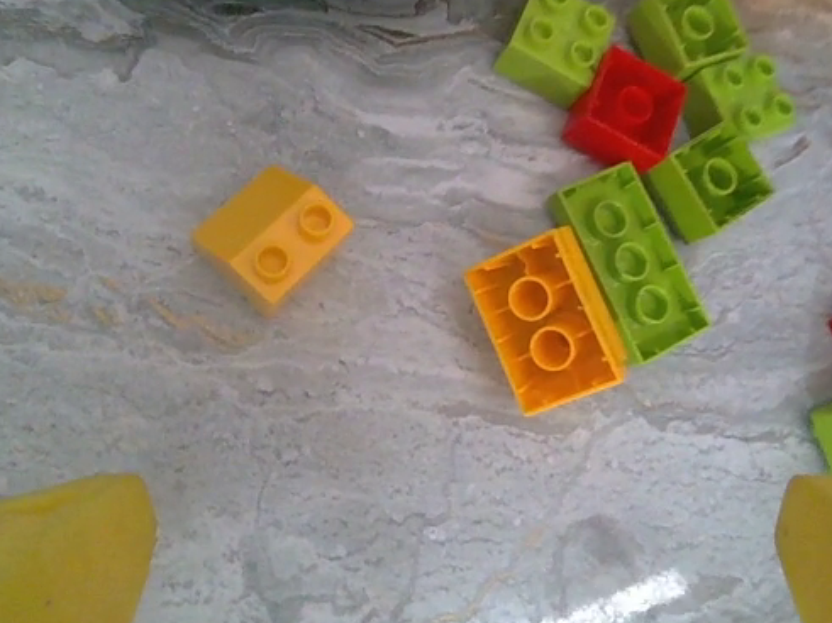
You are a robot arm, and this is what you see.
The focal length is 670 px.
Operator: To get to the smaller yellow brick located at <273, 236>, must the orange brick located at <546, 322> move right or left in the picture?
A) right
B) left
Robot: B
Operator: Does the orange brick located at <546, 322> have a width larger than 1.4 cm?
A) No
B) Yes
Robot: B
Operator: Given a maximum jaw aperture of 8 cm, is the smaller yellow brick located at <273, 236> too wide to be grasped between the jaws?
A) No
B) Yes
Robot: A
